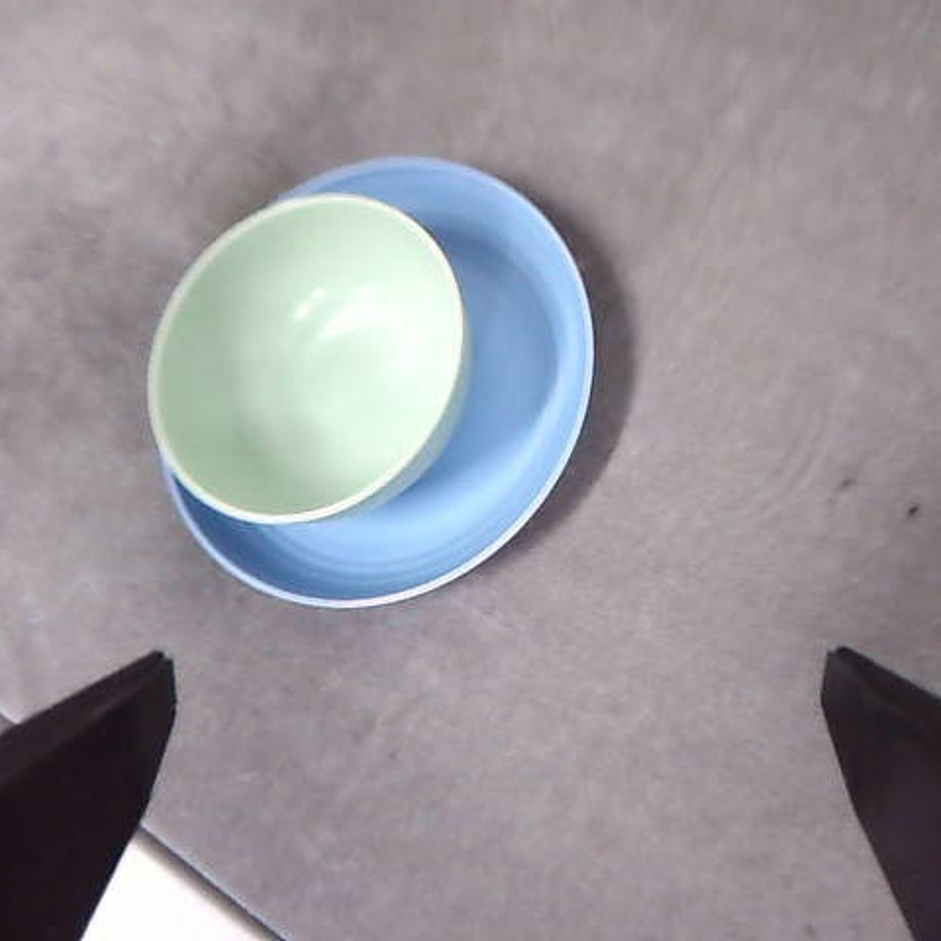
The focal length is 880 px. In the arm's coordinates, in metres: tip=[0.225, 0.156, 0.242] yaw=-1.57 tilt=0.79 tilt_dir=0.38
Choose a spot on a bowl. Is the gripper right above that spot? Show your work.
Bowl: at (308, 353)
Where the gripper would land: (709, 750)
Error right in the image ≈ -0.167 m
Error up in the image ≈ 0.173 m
Image right, in the arm's axes = (cos(yaw), sin(yaw)) = (cos(-1.57), sin(-1.57)) = (0.001, -1.000)
Image up, in the arm's axes = (-sin(yaw), cos(yaw)) = (1.000, 0.001)
Move = error right × image right + error up × image up = -0.167 × (0.001, -1.000) + 0.173 × (1.000, 0.001) = (0.173, 0.167) m
Goal = tip + move = (0.225, 0.156) + (0.173, 0.167) = (0.398, 0.323) m
Distance to move = √(0.173² + 0.167²) = 0.240 m
Lined up (within 0.02 m)? 0.240 ≥ 0.02, so no
